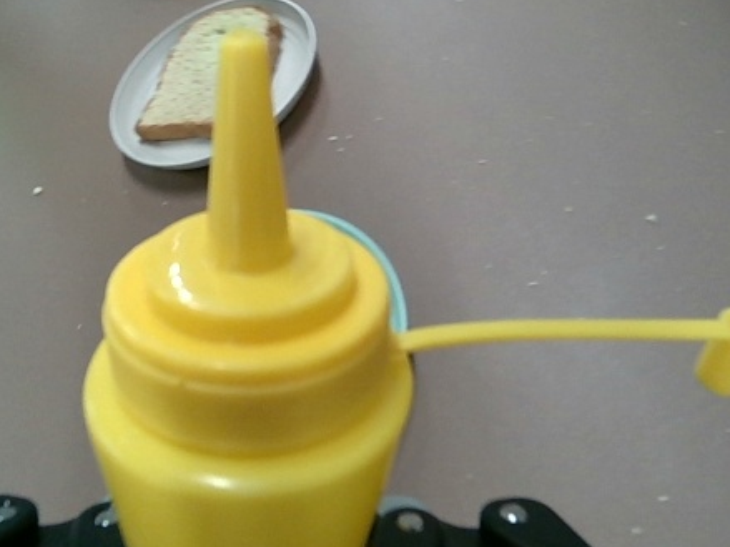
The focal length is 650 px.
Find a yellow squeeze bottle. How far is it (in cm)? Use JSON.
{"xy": [248, 384], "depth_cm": 7.9}
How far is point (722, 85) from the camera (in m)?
0.40
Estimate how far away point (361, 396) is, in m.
0.09
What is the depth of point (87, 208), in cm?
56.8
